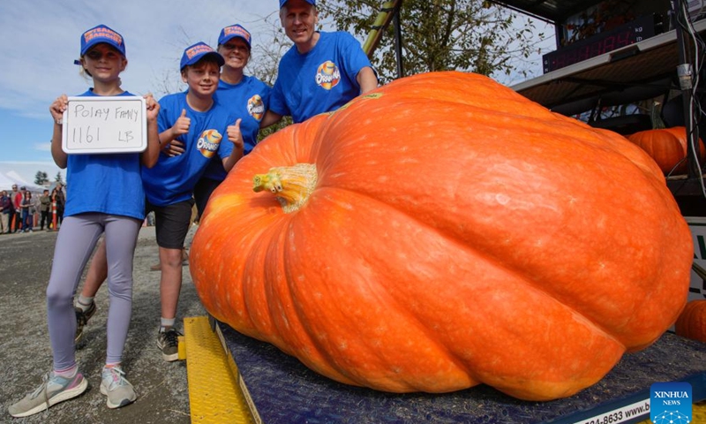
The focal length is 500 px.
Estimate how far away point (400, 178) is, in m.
1.084
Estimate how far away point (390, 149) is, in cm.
112.2
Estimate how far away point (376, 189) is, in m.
1.101
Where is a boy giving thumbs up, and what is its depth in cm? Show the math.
Pixel: (184, 167)
Edges: (163, 355), (206, 45)
Size in pixels = √((206 − 163)² + (355 − 45)²) = 313 px
Actual size ≈ 139.3 cm
Distance = focal length × actual size / size in pixels = 500 × 139.3 / 313 = 222.5 cm
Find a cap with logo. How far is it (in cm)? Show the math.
Pixel: (102, 37)
Edges: (81, 37), (124, 41)
Size in pixels = √((124 − 81)² + (41 − 37)²) = 43 px
Actual size ≈ 16.7 cm
Distance = focal length × actual size / size in pixels = 500 × 16.7 / 43 = 194.2 cm
